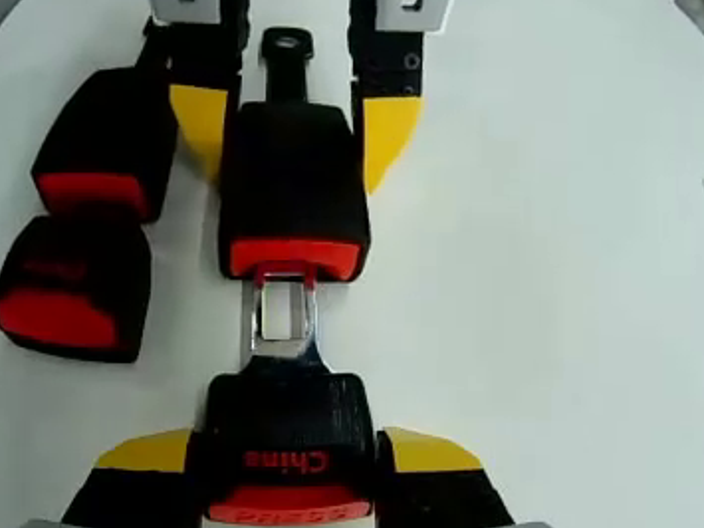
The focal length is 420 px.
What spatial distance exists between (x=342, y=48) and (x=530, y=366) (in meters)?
0.199

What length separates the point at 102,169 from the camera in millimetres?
123

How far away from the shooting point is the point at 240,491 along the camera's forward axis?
10.0cm

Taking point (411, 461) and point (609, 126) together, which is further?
point (609, 126)

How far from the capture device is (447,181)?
0.202 m

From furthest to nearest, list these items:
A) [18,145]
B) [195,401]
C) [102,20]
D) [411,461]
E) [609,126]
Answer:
[609,126], [102,20], [18,145], [195,401], [411,461]

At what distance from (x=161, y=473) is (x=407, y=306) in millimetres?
113

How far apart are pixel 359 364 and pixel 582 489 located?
0.122 meters

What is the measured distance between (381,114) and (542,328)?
0.118 metres

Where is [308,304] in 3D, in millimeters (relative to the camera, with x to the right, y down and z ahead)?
(-15, 14, 142)

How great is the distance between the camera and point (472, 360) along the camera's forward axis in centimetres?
16.3

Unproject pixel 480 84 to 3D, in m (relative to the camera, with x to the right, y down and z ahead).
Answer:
(0.088, -0.114, 0.248)

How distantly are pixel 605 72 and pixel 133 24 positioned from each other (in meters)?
0.398

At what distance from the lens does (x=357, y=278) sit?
16.6cm

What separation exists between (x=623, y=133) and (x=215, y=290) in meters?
0.328

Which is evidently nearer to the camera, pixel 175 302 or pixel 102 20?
pixel 175 302

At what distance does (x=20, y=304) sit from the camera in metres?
0.099

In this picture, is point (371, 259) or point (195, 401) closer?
point (195, 401)

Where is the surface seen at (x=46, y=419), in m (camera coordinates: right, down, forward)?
(-0.103, 0.056, 0.110)

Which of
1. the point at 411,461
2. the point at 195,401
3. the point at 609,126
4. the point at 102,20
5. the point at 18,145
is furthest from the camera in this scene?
the point at 609,126

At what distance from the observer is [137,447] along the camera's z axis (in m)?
0.084

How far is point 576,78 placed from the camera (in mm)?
292

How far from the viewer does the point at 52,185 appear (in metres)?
0.120
